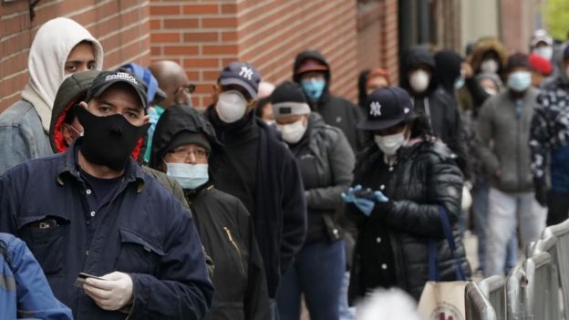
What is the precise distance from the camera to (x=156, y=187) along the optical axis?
359 inches

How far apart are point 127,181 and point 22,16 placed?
154 inches

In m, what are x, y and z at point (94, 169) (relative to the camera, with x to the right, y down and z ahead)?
(-0.57, 0.03, 8.93)

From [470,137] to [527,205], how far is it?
52.0 inches

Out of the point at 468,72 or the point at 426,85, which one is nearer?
the point at 426,85

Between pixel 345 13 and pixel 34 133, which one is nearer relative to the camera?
pixel 34 133

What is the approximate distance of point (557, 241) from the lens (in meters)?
14.7

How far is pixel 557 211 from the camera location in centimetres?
2129

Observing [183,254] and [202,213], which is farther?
[202,213]

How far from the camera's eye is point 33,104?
431 inches

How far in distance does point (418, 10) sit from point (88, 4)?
16.3 metres

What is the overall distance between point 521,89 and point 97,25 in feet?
29.6

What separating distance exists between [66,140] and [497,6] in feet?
175

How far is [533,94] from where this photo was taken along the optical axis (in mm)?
23398

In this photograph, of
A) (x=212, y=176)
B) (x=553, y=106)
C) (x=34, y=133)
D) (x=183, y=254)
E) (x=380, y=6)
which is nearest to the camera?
(x=183, y=254)

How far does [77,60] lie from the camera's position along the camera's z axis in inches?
446

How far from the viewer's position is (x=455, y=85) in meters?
24.6

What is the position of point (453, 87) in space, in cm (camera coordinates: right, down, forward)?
(138, -59, 2433)

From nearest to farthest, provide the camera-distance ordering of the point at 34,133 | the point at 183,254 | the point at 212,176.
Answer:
1. the point at 183,254
2. the point at 34,133
3. the point at 212,176

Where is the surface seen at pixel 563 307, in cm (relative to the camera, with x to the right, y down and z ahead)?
(143, 76, 1530)

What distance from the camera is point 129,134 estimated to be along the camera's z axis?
8.95 meters

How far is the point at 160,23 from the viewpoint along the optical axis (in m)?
19.2

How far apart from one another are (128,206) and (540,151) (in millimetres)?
13119
